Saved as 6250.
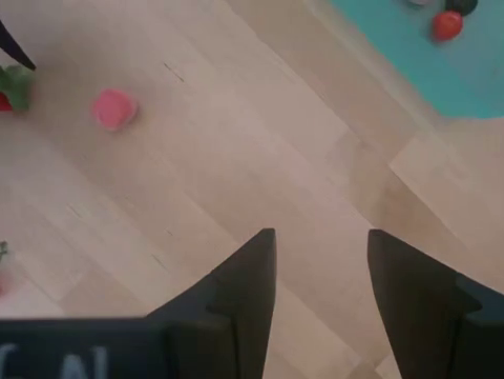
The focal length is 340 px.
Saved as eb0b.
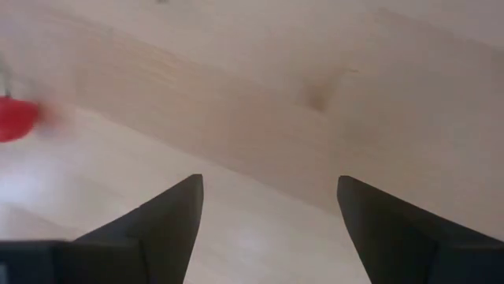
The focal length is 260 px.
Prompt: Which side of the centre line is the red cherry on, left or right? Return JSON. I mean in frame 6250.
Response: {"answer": "right"}

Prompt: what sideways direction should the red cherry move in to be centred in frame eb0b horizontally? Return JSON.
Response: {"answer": "right"}

